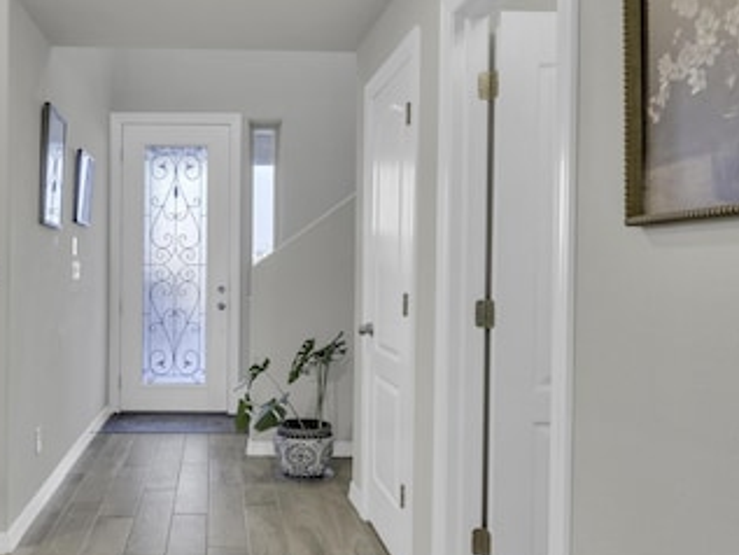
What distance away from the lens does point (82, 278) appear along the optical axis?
4703 mm

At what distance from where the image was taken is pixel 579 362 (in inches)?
66.8

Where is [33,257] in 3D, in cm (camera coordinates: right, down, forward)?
(-154, -9, 339)

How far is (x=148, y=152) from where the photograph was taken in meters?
5.77

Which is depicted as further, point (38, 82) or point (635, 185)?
point (38, 82)

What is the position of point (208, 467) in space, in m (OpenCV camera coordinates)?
(-0.93, 1.10, 4.45)

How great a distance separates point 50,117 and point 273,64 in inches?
105

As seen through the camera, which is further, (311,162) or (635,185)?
(311,162)

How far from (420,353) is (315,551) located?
3.38 feet

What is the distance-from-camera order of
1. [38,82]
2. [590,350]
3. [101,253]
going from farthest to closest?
[101,253] → [38,82] → [590,350]

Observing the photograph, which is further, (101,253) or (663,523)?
(101,253)

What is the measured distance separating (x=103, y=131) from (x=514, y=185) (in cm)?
377

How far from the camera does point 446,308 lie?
8.35 feet

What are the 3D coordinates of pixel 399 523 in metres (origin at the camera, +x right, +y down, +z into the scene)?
(0.10, 0.96, 3.15)

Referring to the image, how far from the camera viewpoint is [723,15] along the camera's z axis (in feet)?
4.02

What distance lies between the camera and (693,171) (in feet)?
4.25

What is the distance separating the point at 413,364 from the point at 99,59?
354 cm

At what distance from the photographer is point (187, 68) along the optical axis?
5849 mm

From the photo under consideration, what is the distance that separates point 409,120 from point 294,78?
3170mm

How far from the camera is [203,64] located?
19.2 ft

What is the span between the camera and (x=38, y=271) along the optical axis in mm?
3492

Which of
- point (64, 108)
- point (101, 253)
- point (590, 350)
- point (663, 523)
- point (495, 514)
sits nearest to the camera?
point (663, 523)

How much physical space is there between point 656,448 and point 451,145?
1.36m
